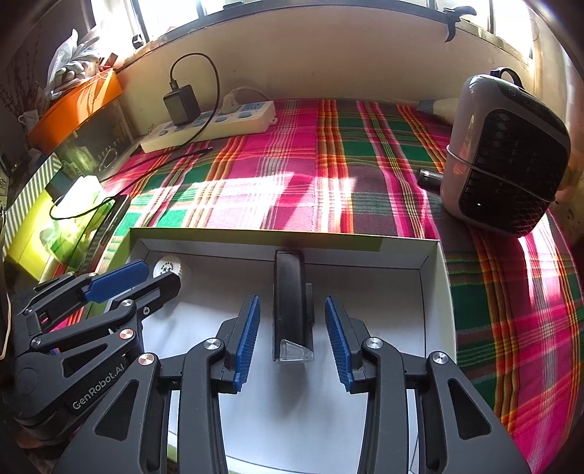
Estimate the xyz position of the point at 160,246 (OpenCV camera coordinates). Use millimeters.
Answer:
(-117, 2, 179)

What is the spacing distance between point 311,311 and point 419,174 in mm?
180

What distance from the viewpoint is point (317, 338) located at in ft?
0.42

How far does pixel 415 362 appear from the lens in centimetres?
6.8

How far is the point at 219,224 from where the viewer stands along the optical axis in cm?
19.7

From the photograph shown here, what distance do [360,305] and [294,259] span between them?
0.05m

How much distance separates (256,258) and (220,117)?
0.888 ft

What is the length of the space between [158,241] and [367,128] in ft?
0.96

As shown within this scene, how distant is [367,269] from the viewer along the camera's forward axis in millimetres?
150

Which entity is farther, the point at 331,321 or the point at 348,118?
the point at 348,118

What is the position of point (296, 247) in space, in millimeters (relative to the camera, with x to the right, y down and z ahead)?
(4, 2, 143)

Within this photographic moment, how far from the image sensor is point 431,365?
6.0cm

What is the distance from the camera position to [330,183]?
0.21 m

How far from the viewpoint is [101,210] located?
248mm

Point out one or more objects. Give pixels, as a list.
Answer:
- orange box [77,109]
- small heater [507,157]

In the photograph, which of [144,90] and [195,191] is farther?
[144,90]

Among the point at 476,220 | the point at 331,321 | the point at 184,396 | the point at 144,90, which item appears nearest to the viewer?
the point at 184,396

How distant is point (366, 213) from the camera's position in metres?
0.18
